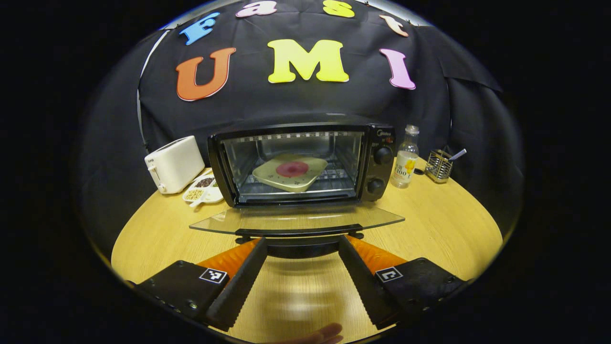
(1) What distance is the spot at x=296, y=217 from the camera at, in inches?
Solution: 11.5 in
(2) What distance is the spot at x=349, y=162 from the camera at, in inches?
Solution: 12.5 in
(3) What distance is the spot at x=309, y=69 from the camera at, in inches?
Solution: 18.3 in
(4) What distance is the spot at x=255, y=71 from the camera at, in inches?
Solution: 17.4 in
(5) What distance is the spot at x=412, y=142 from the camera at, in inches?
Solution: 11.8 in
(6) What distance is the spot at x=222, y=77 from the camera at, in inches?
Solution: 16.7 in
